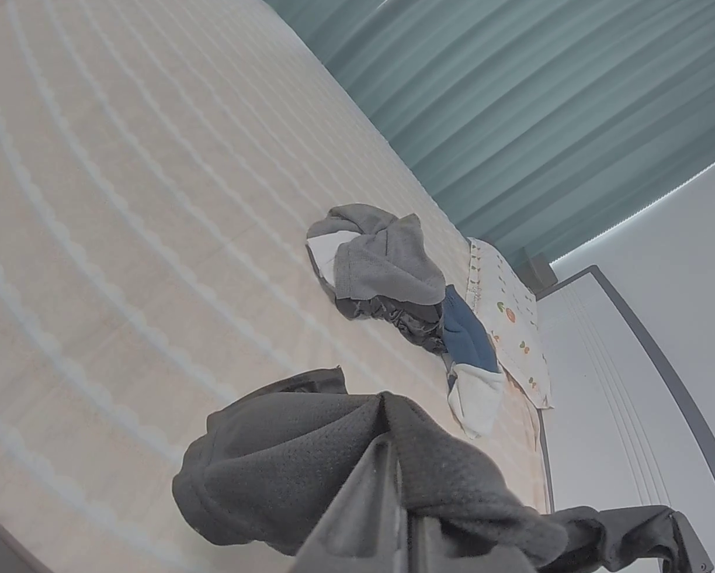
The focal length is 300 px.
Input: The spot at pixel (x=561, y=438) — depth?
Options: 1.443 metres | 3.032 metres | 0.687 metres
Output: 0.687 metres
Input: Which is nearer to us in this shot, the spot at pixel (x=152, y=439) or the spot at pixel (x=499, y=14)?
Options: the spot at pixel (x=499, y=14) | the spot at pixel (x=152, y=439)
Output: the spot at pixel (x=152, y=439)
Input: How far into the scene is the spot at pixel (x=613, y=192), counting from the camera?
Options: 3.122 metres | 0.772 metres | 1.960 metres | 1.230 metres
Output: 1.230 metres
